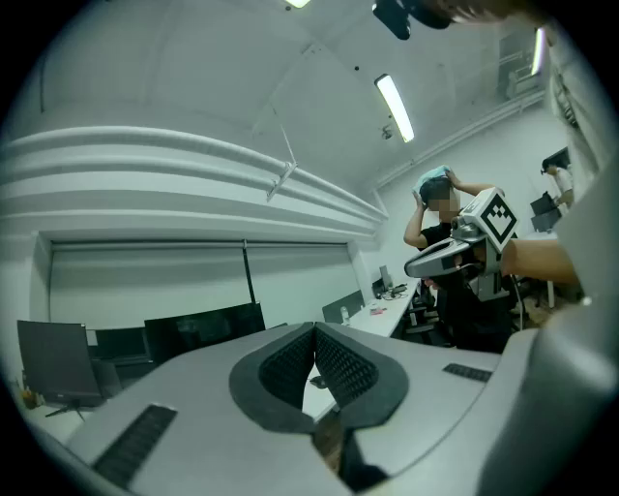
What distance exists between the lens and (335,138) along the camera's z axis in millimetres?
1835

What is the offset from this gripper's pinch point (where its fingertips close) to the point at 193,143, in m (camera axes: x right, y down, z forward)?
(-0.626, -0.611, 0.440)

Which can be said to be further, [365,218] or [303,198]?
[365,218]

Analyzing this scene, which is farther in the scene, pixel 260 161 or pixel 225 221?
pixel 225 221

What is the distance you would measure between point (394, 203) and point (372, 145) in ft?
3.997

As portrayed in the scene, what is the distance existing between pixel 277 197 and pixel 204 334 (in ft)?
4.271

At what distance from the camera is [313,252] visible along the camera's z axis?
6.354 feet

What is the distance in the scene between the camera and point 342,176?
264.2cm

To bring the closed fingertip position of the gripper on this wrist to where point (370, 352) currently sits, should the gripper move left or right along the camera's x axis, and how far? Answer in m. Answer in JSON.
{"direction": "right", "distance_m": 0.023}

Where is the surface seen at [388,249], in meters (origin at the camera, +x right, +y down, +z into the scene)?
(1.579, 0.009, 2.770)

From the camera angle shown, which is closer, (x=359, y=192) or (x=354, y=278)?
(x=354, y=278)

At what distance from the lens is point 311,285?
1.713 m

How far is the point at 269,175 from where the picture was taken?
1543 mm

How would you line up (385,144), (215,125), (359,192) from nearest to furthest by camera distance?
(215,125) < (385,144) < (359,192)

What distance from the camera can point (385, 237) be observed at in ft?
9.237

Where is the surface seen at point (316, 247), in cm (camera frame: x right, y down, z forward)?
(8.4, -2.0, 200.3)

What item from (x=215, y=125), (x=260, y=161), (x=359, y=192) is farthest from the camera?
(x=359, y=192)

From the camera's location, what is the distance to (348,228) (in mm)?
2349

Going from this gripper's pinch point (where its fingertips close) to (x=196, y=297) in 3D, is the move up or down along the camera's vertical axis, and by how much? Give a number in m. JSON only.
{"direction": "down", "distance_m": 0.323}

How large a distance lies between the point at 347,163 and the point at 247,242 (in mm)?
2183

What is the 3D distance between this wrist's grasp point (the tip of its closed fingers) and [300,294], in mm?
1521

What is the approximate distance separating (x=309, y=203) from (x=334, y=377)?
5.852ft

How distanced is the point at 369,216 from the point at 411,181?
1.321 m

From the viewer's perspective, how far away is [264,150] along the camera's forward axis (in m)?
1.751

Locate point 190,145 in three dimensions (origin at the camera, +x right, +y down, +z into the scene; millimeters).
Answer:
(-645, -552, 550)

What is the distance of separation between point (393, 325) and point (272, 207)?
1.474 meters

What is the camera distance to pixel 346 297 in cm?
159.3
